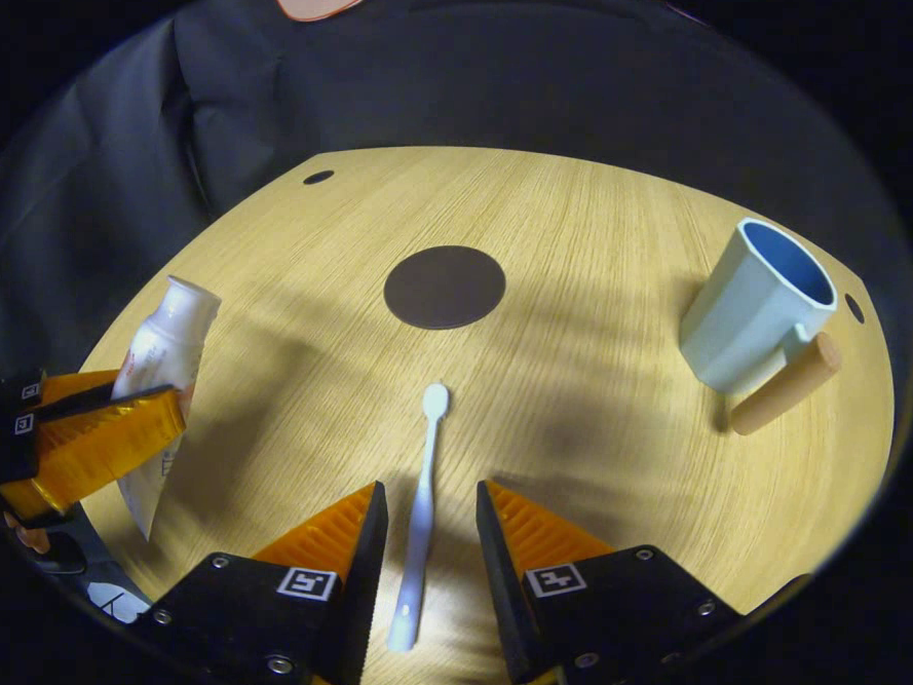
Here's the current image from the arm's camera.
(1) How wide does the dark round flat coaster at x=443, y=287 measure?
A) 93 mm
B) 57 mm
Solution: A)
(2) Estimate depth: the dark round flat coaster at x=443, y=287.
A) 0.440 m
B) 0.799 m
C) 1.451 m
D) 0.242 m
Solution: D)
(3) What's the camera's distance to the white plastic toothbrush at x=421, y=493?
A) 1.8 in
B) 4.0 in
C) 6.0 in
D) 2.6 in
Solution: C)
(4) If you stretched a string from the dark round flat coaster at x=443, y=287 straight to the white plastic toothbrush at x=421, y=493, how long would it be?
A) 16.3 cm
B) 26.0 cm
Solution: A)
